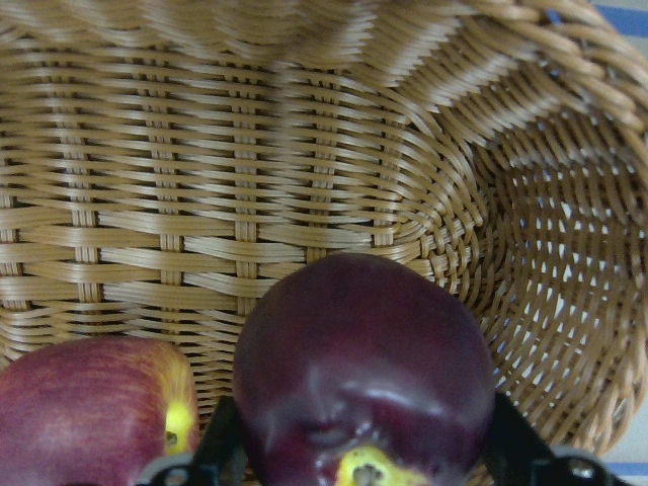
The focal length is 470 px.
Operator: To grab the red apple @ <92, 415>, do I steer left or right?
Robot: Left.
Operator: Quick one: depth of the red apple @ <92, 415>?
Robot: About 15.3 cm.
